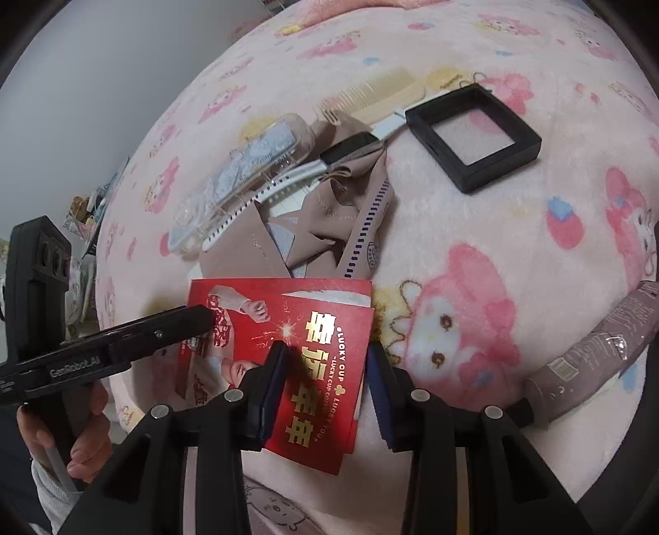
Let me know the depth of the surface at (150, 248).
around 236 mm

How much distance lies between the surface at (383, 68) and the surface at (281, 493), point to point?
around 342 mm

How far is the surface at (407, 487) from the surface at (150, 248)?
around 309 mm

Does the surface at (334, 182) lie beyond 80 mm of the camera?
yes

